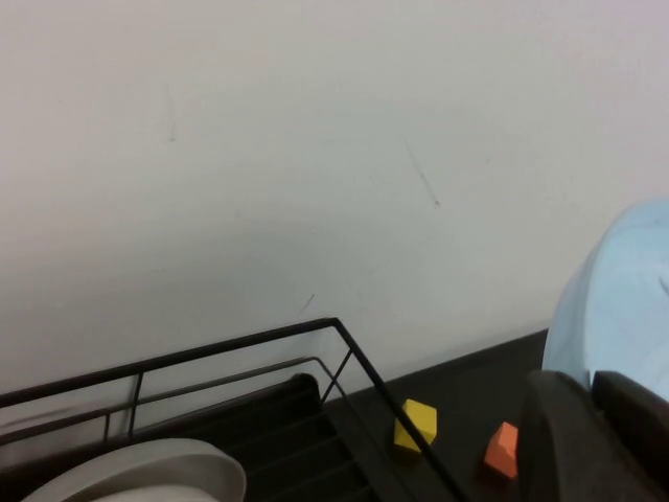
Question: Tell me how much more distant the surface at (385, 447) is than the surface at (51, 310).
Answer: 27.3 cm

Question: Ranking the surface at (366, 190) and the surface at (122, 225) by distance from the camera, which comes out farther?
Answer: the surface at (366, 190)

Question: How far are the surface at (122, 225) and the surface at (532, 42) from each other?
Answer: 33.5 cm

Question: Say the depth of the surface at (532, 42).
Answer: 49.2 cm

